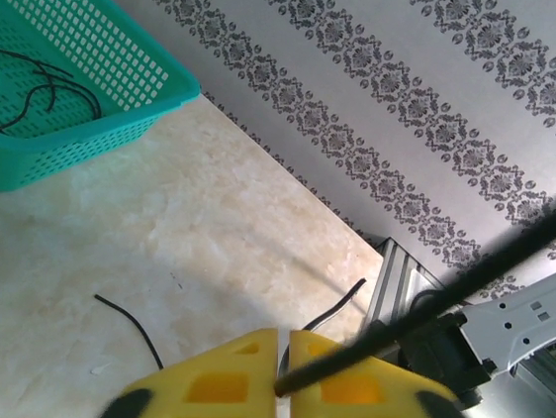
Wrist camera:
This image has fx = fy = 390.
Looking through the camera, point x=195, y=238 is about 462 mm away.
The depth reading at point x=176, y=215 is 467 mm.
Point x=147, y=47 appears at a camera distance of 472 mm.
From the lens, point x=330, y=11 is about 599 mm away.
